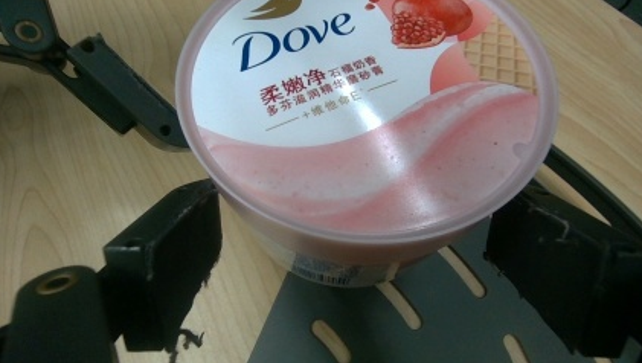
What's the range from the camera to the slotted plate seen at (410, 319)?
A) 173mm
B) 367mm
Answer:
A) 173mm
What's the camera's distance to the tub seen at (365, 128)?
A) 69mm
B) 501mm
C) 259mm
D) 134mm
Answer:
A) 69mm
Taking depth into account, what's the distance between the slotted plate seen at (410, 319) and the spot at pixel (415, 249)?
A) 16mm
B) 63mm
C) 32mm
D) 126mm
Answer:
D) 126mm
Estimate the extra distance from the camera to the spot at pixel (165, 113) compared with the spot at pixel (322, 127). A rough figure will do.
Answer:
23mm
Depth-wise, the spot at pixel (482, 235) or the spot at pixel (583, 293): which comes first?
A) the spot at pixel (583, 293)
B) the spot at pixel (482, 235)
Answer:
A) the spot at pixel (583, 293)
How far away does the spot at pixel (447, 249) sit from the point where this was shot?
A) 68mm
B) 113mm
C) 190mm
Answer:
C) 190mm
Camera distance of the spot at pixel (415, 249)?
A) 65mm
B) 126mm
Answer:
A) 65mm
